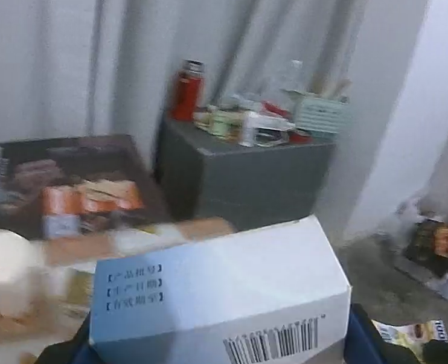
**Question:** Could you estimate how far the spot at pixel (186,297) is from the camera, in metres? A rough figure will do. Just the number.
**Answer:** 0.10

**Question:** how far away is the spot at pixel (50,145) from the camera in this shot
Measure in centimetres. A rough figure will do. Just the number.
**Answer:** 85

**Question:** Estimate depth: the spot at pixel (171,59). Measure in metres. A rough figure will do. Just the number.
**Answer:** 1.10

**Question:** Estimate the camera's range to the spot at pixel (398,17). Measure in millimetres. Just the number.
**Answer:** 1113

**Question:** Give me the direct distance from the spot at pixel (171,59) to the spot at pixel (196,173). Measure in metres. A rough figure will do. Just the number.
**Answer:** 0.37

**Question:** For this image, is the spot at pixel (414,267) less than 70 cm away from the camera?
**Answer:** no

